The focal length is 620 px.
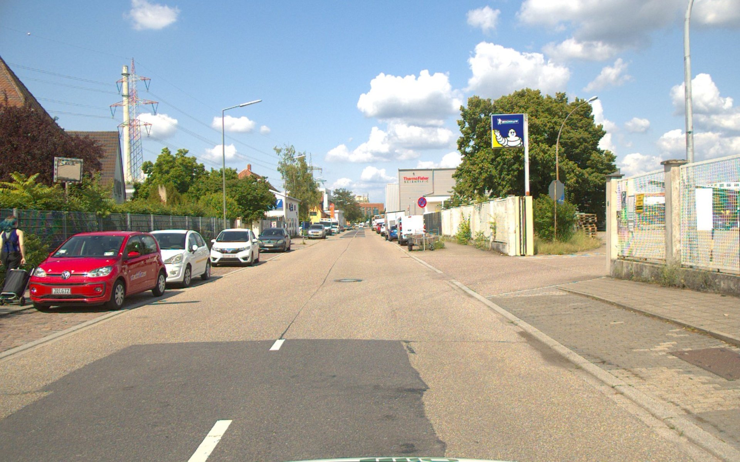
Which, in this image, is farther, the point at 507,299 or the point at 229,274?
the point at 229,274

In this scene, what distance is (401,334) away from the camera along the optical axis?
29.1 ft

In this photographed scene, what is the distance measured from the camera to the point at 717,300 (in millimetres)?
10217

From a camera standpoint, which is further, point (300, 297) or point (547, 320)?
point (300, 297)

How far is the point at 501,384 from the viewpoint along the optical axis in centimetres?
624

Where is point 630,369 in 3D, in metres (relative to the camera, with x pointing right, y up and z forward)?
(2.71, -1.45, 6.62)

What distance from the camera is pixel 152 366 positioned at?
6994 mm

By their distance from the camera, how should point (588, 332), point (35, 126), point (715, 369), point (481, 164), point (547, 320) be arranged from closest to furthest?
point (715, 369) → point (588, 332) → point (547, 320) → point (35, 126) → point (481, 164)

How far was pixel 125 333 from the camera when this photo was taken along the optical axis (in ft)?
31.3

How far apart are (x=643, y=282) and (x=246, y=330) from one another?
29.4 ft

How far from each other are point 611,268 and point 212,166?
151 feet

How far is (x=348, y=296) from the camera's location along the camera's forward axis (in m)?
13.6

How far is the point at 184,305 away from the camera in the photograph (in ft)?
42.8

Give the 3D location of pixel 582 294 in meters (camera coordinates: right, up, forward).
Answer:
(4.18, -1.29, 12.58)

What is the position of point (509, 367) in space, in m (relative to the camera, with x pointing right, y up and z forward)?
(1.45, -1.46, 6.77)

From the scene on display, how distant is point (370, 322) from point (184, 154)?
5127cm

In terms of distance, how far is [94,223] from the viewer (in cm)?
2052

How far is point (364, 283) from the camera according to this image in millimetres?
16558

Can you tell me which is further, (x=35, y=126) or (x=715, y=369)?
(x=35, y=126)

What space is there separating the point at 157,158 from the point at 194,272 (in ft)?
141

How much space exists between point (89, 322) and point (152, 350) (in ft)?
11.5

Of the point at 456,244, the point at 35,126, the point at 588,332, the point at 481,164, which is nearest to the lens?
the point at 588,332

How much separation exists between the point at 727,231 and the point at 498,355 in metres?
6.06
